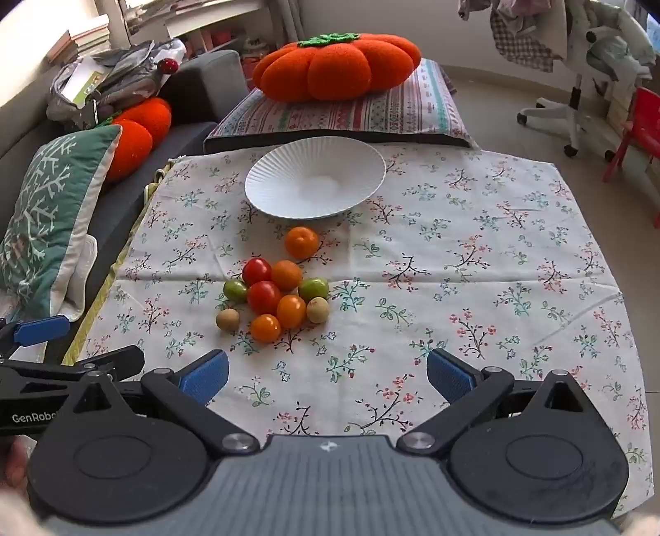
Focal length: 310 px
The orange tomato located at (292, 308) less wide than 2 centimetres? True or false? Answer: False.
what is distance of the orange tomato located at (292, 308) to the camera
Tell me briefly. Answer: Close to 32.4 centimetres.
